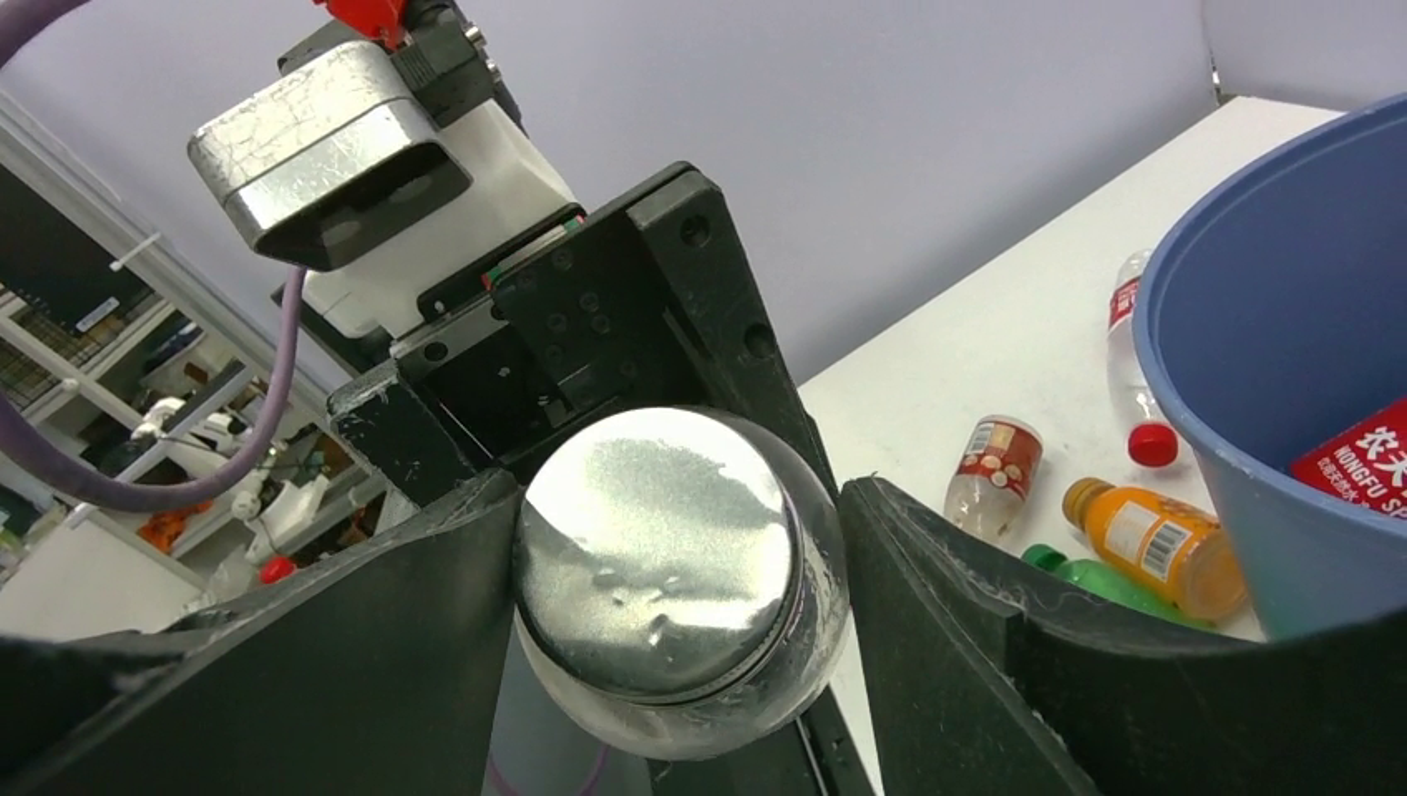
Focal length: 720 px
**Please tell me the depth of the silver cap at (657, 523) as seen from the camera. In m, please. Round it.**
About 0.13 metres.

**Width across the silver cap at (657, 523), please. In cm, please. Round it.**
About 5 centimetres.

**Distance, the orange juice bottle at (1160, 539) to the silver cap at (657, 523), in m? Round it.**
About 0.44 metres.

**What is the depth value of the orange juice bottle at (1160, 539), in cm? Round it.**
About 44 centimetres.

